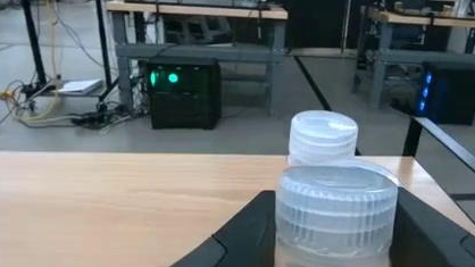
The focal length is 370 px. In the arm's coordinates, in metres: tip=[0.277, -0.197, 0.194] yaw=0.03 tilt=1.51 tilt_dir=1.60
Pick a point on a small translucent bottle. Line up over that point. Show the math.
Small translucent bottle: pixel (334, 199)
Spot straight below the gripper: (321, 209)
Error right in the picture ≈ 0.001 m
Error up in the picture ≈ -0.015 m (measured parallel to the ground, though from here the point appears above the landing spot)
Picture right, in the arm's axes = (cos(yaw), sin(yaw)) = (cos(0.03), sin(0.03)) = (1.000, 0.030)
Picture up, in the arm's axes = (-sin(yaw), cos(yaw)) = (-0.030, 1.000)
Move = error right * picture right + error up * picture up = 0.001 * (1.000, 0.030) + (-0.015) * (-0.030, 1.000) = (0.001, -0.015) m
Goal = tip + move = (0.277, -0.197) + (0.001, -0.015) = (0.278, -0.212) m
Distance to move = sqrt(0.001^2 + (-0.015)^2) = 0.015 m
Lined up before moving (within 0.02 m)? 0.015 < 0.02, so yes
